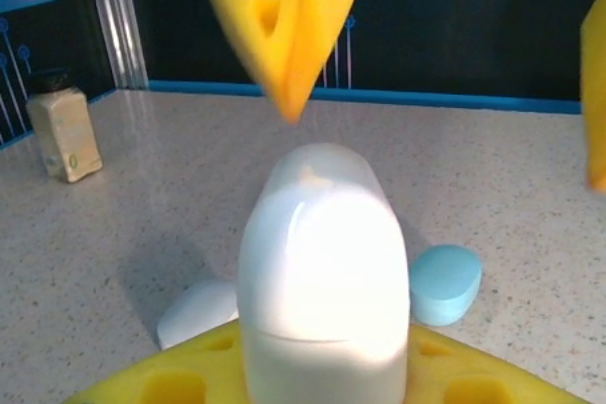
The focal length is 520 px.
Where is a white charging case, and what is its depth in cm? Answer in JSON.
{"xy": [322, 272], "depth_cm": 5.7}
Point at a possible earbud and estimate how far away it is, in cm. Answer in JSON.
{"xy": [200, 312], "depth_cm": 29.9}
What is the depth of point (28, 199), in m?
0.490
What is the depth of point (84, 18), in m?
0.760
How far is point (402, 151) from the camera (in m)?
0.539
